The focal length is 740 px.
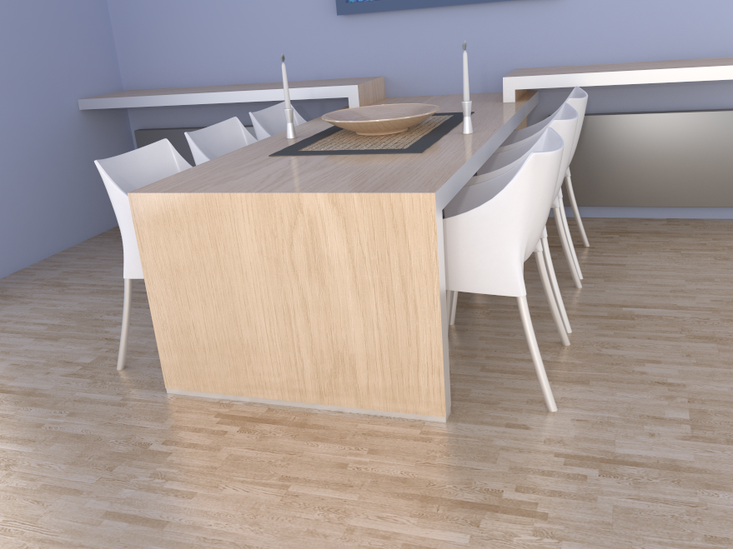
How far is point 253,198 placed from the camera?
2205mm

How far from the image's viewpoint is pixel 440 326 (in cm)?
215

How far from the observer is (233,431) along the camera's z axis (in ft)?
7.56

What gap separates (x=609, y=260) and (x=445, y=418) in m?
1.64

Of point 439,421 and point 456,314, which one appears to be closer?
point 439,421

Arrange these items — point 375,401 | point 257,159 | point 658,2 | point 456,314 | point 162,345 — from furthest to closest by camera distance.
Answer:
point 658,2 → point 456,314 → point 257,159 → point 162,345 → point 375,401

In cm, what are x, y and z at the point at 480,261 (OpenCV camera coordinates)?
(34, -4, 220)

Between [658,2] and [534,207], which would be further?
[658,2]

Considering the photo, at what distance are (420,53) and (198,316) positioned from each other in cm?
243

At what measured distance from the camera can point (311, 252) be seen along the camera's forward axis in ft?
7.22

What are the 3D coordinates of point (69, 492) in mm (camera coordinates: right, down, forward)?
(-831, 612, 2059)

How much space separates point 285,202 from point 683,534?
135 centimetres

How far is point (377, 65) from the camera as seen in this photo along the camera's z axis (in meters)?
4.33

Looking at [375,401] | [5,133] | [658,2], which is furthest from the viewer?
[5,133]

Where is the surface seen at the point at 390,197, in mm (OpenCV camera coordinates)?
(67, -215, 2060)

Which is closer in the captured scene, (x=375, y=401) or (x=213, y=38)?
(x=375, y=401)

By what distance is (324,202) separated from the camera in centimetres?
213

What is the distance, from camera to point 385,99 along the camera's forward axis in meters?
4.27

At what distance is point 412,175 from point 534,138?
3.29ft

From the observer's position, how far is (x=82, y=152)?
4585 millimetres

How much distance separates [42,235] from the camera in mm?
4291

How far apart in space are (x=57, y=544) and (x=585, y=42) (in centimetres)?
342

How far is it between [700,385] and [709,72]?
1707mm
